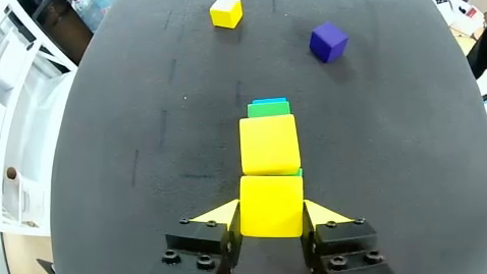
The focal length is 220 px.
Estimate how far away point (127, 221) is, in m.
0.176
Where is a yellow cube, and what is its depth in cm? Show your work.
Pixel: (271, 205)
Edge pixels: (239, 207), (304, 207)
Size in the image = 304 - 239 = 65 px
Physical size ~ 3.3 cm
Depth = focal length * physical size / size in the image = 220 * 3.3 / 65 = 11.2 cm
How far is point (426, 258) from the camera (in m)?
0.153
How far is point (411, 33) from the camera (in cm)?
26.5
